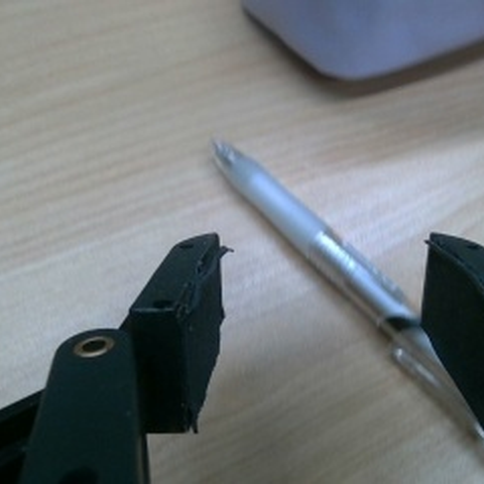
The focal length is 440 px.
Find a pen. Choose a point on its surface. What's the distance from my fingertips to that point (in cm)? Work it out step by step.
Where the fingertips would meet: at (317, 271), depth: about 11.4 cm
Pen: at (341, 263), depth: about 13.2 cm
Forward = object depth - fingertip depth = 13.2 - 11.4 = 1.8 cm
Right of the fingertips: about 0.9 cm
Down from the fingertips: about -0.1 cm
Distance = sqrt(forward^2 + right^2 + down^2) = sqrt(1.8^2 + 0.9^2 + (-0.1)^2) = 2.0 cm
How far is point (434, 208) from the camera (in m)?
0.155
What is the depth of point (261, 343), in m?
0.126
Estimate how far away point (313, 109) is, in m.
0.175
